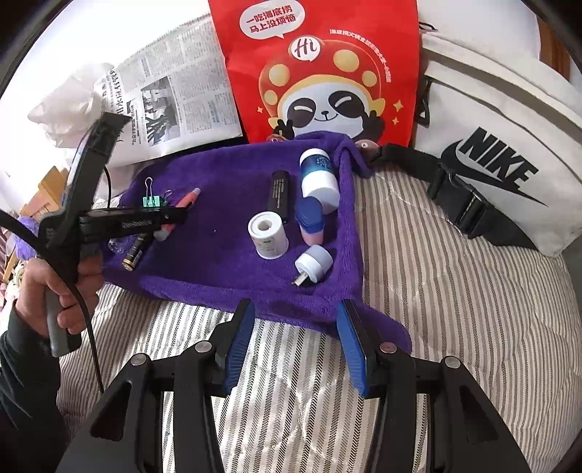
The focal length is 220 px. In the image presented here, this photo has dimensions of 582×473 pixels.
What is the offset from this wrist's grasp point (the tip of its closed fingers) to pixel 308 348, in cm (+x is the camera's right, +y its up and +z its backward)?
(0.8, -3.7, -2.1)

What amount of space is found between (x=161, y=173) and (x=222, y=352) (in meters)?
0.342

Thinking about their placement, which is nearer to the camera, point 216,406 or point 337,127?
point 216,406

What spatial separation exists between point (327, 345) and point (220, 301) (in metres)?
0.082

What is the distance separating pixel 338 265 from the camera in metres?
0.155

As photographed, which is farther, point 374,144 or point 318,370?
point 374,144

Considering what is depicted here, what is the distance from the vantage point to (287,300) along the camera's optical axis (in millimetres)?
137

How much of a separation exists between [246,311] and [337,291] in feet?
0.195

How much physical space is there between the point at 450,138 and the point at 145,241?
384 millimetres

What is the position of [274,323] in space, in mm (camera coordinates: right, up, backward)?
(-16, -59, -165)

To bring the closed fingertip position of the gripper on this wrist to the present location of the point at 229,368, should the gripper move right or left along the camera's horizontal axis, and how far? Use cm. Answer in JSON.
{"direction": "left", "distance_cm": 2.5}

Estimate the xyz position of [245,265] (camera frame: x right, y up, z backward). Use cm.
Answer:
(-4.5, -1.7, -19.8)

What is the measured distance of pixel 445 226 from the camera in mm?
197

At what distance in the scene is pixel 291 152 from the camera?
0.262 meters

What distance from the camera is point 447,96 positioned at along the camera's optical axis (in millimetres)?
163

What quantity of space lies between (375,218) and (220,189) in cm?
19.4

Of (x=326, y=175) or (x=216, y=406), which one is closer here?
(x=216, y=406)

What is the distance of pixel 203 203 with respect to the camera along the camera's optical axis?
0.262 metres

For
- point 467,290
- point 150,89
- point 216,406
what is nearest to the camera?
point 216,406

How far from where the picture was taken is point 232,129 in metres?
0.275

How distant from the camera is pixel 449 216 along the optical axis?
19.6cm

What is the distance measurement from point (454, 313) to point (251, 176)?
0.272 m

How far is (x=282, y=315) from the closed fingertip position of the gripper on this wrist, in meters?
0.018

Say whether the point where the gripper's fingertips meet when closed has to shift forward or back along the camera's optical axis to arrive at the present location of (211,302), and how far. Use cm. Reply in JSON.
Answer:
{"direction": "forward", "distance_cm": 2.1}

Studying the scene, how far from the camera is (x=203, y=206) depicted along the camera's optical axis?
0.259 metres

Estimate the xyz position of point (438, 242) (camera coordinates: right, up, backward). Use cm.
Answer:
(13.9, 0.4, -18.7)

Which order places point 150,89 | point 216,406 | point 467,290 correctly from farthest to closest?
point 150,89
point 467,290
point 216,406
